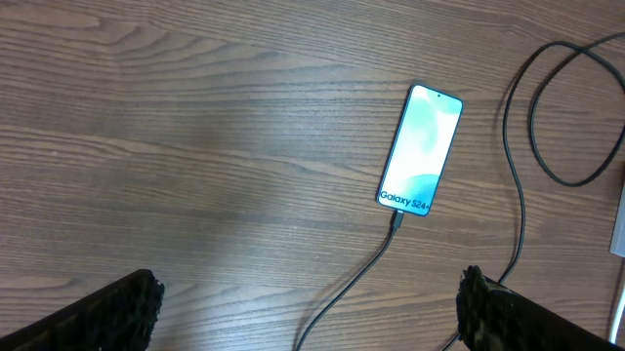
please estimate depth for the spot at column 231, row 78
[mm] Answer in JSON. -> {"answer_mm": 358}
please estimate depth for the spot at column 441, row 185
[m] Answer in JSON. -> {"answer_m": 0.424}
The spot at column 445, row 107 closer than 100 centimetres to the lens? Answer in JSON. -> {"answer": true}
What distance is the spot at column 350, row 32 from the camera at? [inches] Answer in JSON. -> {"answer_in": 14.8}
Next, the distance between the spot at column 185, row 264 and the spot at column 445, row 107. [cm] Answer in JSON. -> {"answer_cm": 37.4}
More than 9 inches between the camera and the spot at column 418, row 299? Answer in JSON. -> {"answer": true}
